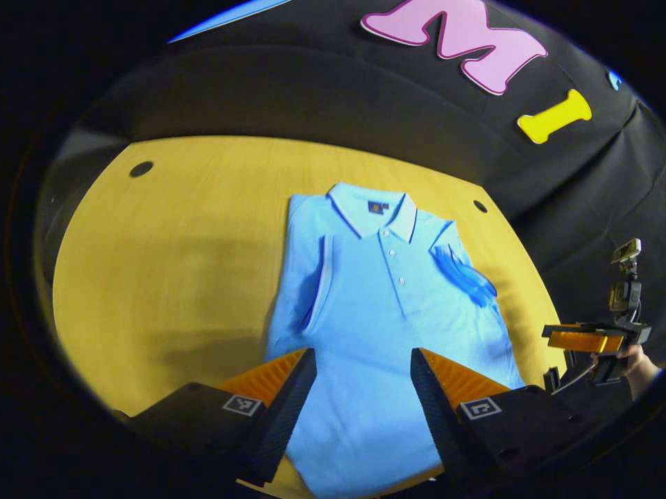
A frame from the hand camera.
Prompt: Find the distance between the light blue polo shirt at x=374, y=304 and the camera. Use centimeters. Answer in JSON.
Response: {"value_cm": 26.9}

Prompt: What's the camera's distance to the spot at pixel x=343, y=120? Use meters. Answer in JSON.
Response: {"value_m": 0.369}

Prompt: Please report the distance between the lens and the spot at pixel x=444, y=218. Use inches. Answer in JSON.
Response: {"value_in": 17.6}

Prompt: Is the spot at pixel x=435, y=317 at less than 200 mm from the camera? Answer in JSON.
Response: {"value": false}

